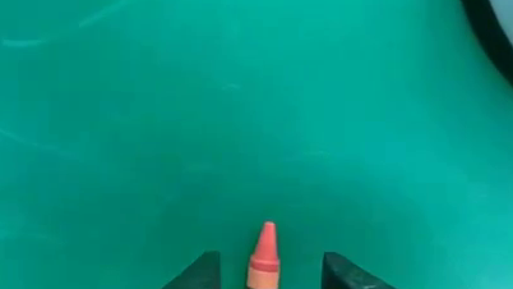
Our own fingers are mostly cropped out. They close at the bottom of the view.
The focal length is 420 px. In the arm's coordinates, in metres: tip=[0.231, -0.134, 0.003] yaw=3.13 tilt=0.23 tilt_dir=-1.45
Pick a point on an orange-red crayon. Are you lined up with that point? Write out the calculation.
Orange-red crayon: at (263, 266)
Where the gripper would land: (279, 273)
Offset right in the picture ~ -0.004 m
Offset up in the picture ~ 0.002 m
Picture right, in the arm's axes = (cos(yaw), sin(yaw)) = (cos(3.13), sin(3.13)) = (-1.000, 0.012)
Picture up, in the arm's axes = (-sin(yaw), cos(yaw)) = (-0.012, -1.000)
Move = offset right * picture right + offset up * picture up = -0.004 * (-1.000, 0.012) + 0.002 * (-0.012, -1.000) = (0.004, -0.002) m
Goal = tip + move = (0.231, -0.134) + (0.004, -0.002) = (0.235, -0.136) m
Length of the move = sqrt(0.004**2 + (-0.002)**2) = 0.004 m
Lined up (within 0.02 m)? 0.004 < 0.02, so yes
